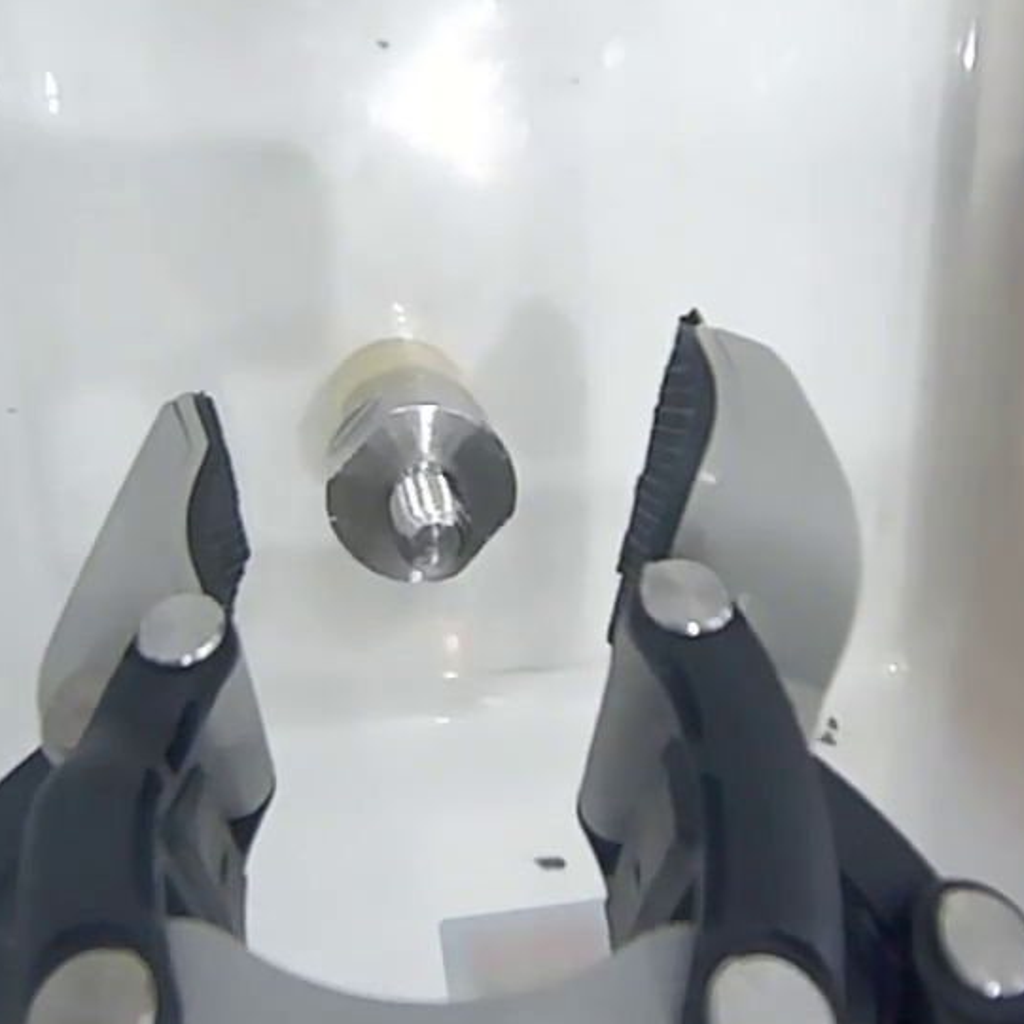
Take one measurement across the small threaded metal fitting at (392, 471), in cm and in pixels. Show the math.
Actual size ≈ 2.4 cm
Endpoints: (326, 510), (486, 416)
Size in pixels = sqrt((486 - 326)^2 + (510 - 416)^2) = 186 px
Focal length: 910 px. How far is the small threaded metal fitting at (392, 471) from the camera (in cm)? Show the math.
Depth = focal length * actual size / size in pixels = 910 * 2.4 / 186 = 11.7 cm
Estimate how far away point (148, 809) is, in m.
0.070
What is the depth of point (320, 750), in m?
0.175
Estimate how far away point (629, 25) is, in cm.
15.0
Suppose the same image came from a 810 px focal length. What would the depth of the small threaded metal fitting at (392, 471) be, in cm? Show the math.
Depth = focal length * actual size / size in pixels = 810 * 2.4 / 186 = 10.5 cm
